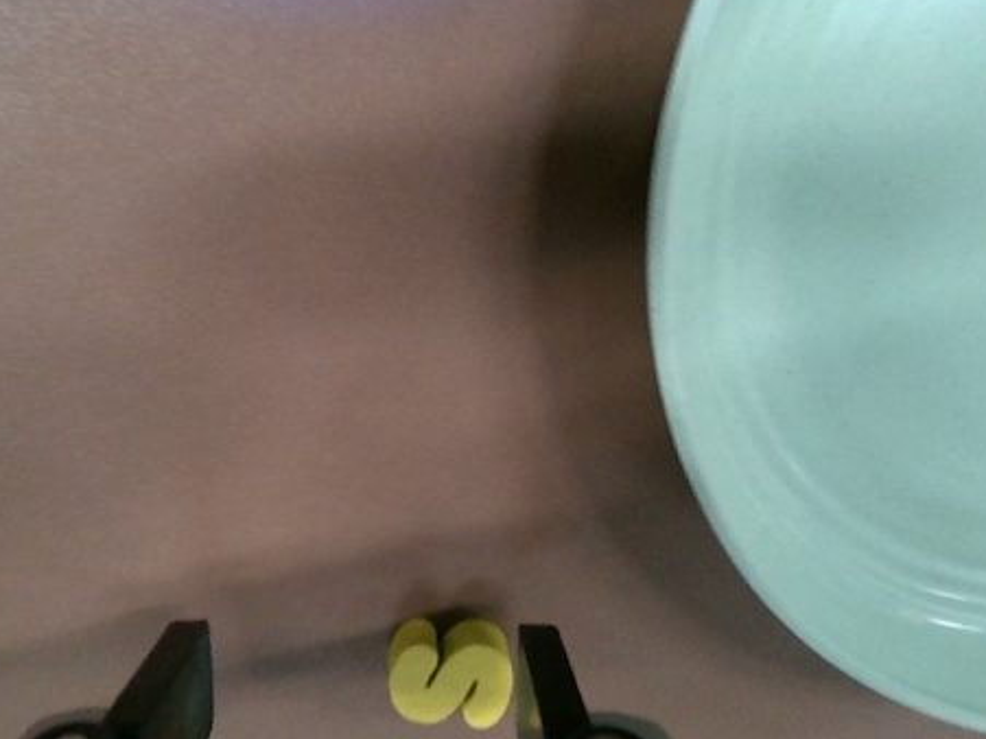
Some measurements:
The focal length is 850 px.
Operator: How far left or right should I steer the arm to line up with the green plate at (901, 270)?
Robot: 9.5 cm to the right
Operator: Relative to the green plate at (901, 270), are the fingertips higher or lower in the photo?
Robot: lower
